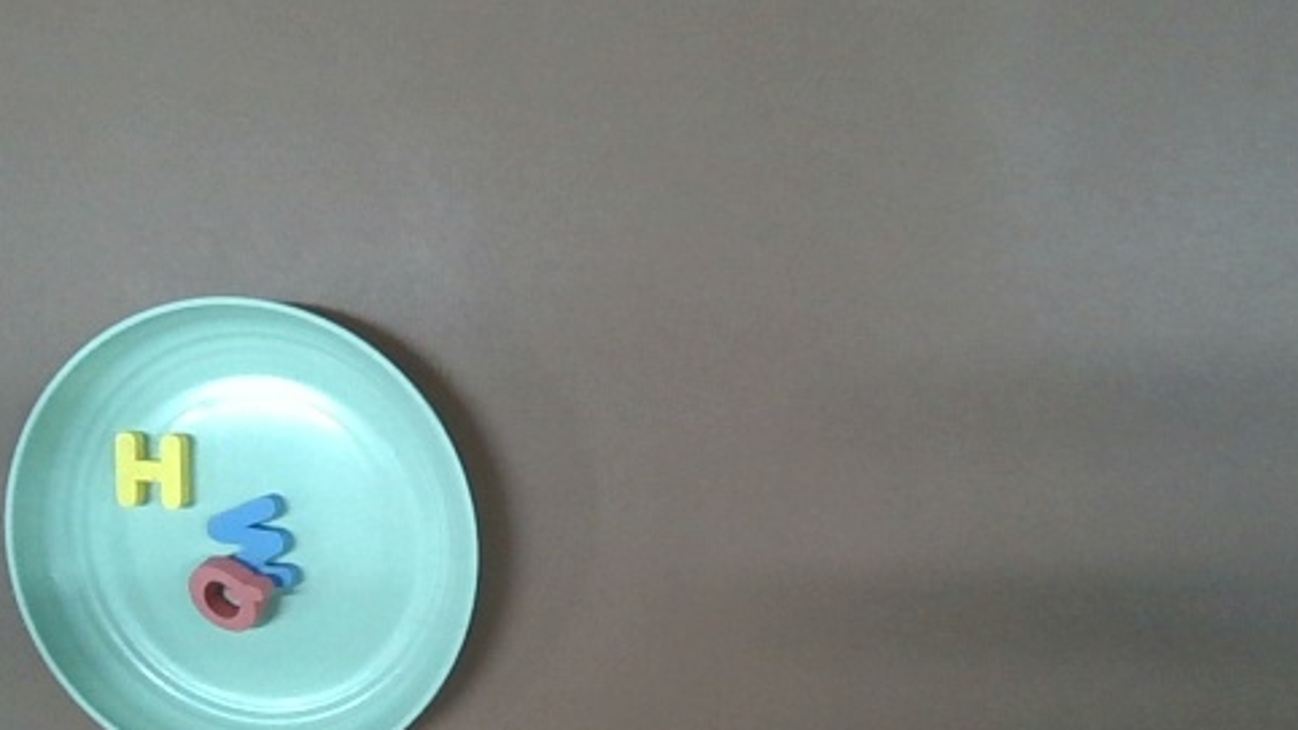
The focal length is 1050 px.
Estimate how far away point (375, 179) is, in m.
0.42
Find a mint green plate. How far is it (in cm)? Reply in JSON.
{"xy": [294, 413], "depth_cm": 42.9}
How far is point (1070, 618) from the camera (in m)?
0.41
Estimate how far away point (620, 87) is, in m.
0.40
